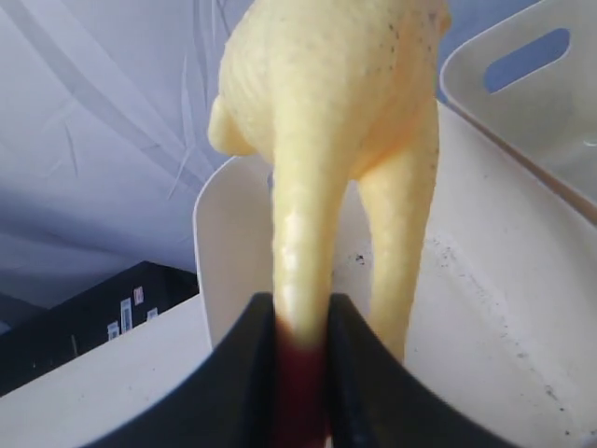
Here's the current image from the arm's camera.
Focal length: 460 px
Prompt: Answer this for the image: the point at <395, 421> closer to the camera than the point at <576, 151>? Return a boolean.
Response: true

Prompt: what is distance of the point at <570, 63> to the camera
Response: 0.371 m

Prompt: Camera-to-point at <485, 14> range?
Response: 0.511 m

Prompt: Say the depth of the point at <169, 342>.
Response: 0.429 m

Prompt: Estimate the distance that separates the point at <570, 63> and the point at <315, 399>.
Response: 0.379 m

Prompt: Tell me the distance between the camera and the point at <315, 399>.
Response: 0.098 m

